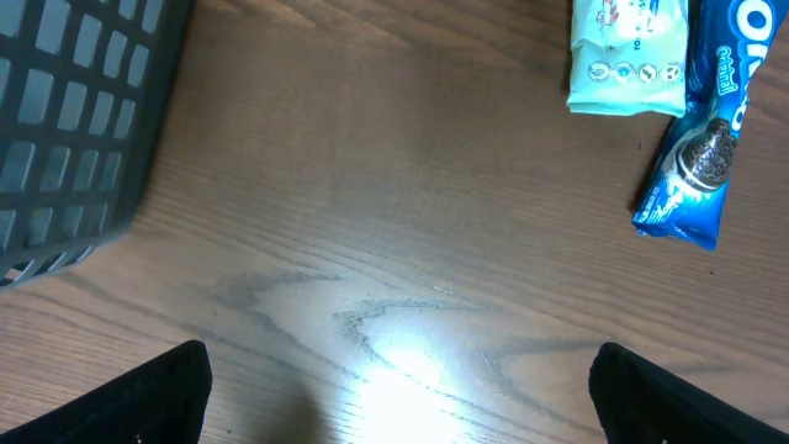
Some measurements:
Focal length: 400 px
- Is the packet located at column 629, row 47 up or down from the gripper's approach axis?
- up
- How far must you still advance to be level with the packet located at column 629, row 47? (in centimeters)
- 21.2 centimeters
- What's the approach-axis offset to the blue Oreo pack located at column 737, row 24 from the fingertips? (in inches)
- 8.0 inches
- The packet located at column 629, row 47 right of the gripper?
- yes
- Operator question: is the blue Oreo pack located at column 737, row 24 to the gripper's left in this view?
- no
